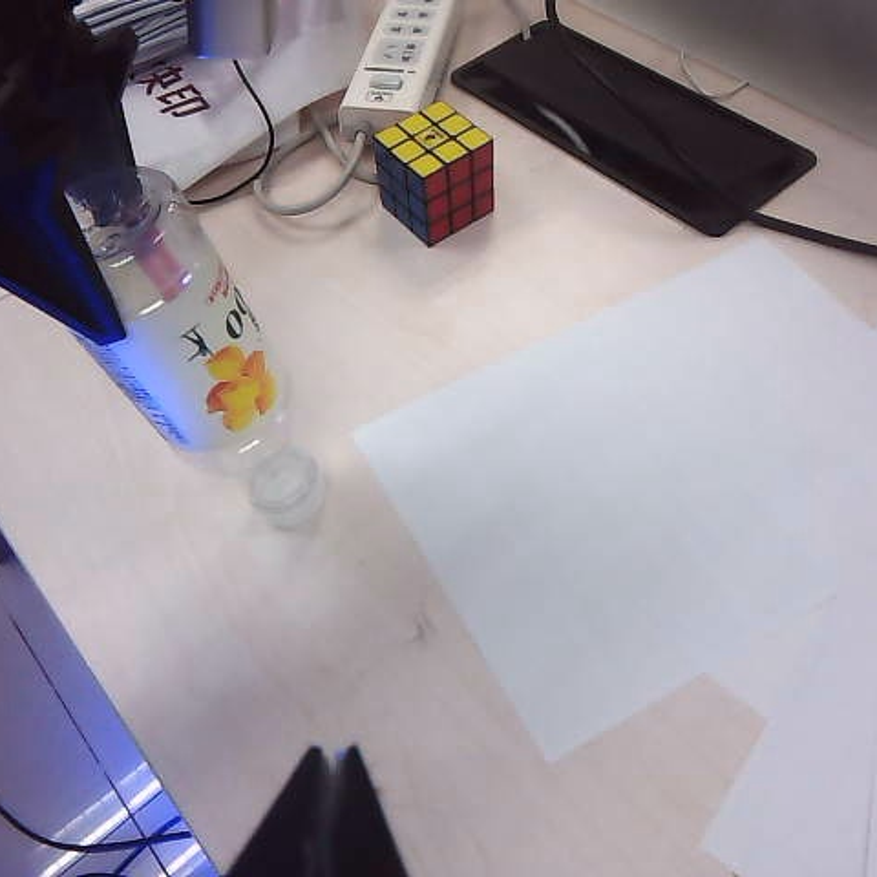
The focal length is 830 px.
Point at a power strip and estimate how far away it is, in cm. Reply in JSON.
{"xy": [399, 55], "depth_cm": 62.4}
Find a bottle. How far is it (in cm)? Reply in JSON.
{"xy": [189, 348], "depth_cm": 33.7}
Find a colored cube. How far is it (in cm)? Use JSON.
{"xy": [437, 172], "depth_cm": 52.4}
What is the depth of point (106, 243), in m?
0.300
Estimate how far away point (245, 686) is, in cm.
40.6
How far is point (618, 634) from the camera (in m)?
0.405
